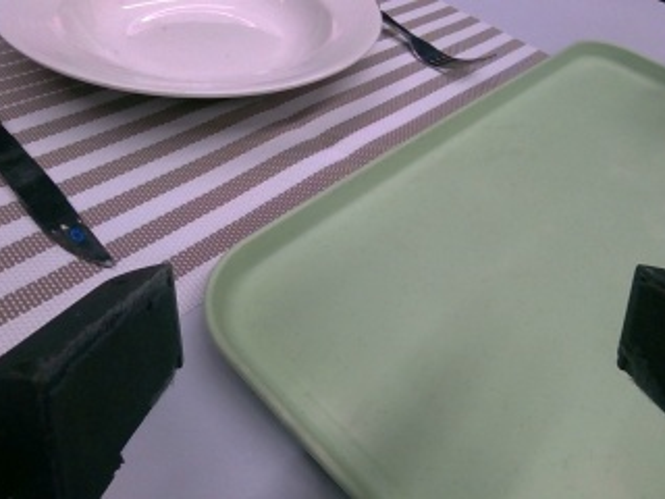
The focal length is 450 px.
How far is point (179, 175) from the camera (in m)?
0.214
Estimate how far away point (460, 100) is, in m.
0.294
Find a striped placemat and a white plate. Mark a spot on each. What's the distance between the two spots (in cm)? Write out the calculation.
Striped placemat: pixel (177, 171), depth: about 21.5 cm
White plate: pixel (158, 46), depth: about 26.9 cm
Offset across the image: about 9.1 cm
Depth offset = 26.9 - 21.5 = 5.4 cm
Straight-line distance = sqrt(offset across the image^2 + depth offset^2) = sqrt(9.1^2 + 5.4^2) = 10.6 cm
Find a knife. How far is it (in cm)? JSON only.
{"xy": [52, 213], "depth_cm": 18.7}
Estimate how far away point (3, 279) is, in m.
0.167
